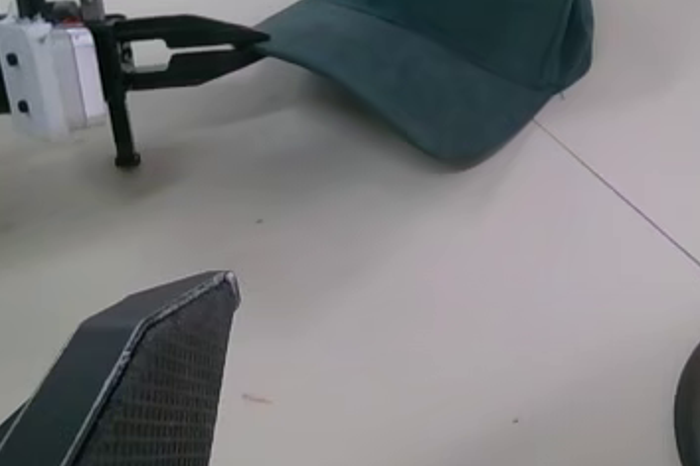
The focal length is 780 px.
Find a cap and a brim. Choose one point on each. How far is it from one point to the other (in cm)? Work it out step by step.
Cap: pixel (449, 4), depth: about 43.9 cm
Brim: pixel (443, 103), depth: about 43.0 cm
Difference across the image: about 5.7 cm
Depth difference = 43.9 - 43.0 = 0.9 cm
Straight-line distance = sqrt(difference across the image^2 + depth difference^2) = sqrt(5.7^2 + 0.9^2) = 5.8 cm
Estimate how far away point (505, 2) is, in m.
0.446
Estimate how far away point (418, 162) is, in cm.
43.6
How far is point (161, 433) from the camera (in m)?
0.076
